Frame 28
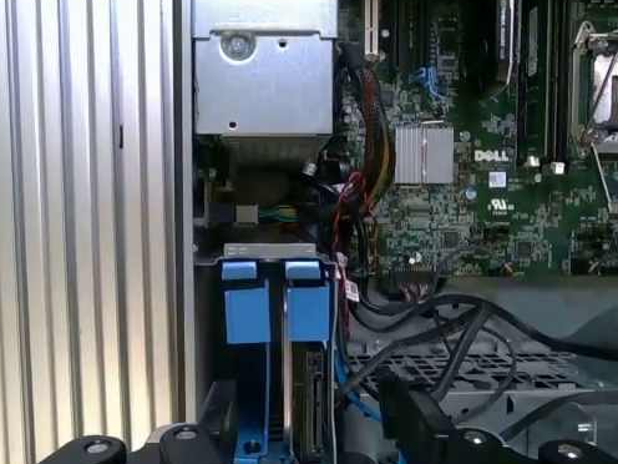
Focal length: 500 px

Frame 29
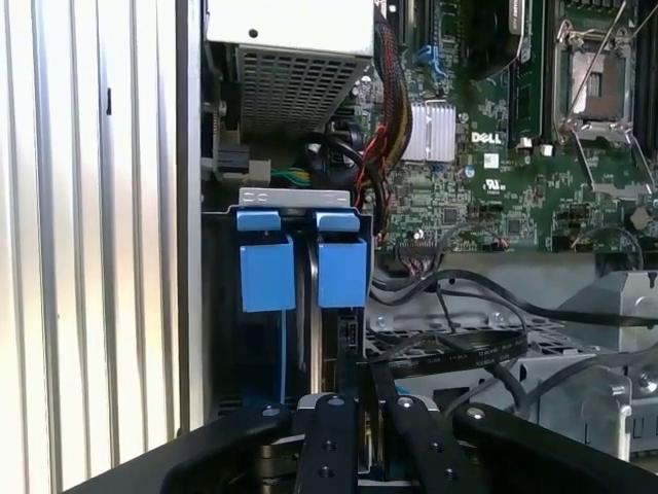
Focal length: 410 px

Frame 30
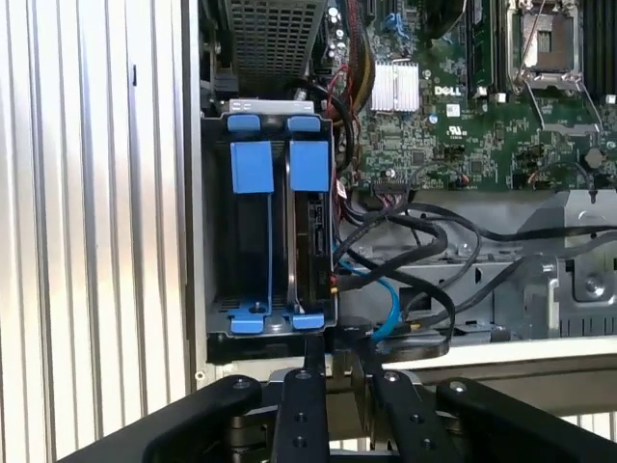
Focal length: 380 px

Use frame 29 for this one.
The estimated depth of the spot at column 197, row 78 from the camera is 0.141 m.
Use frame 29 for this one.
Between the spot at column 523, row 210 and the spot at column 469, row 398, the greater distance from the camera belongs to the spot at column 523, row 210.
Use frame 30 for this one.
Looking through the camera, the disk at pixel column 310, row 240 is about 0.206 m away.
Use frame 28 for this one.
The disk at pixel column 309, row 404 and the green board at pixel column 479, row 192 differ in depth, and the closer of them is the disk.
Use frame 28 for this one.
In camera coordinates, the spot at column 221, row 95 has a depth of 0.224 m.
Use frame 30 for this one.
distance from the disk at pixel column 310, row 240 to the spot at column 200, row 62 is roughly 0.114 m
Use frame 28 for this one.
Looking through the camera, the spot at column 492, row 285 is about 0.402 m away.
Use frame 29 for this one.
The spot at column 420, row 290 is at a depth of 0.306 m.
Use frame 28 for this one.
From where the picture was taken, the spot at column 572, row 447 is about 0.113 m away.
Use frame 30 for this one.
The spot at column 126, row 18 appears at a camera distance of 0.336 m.
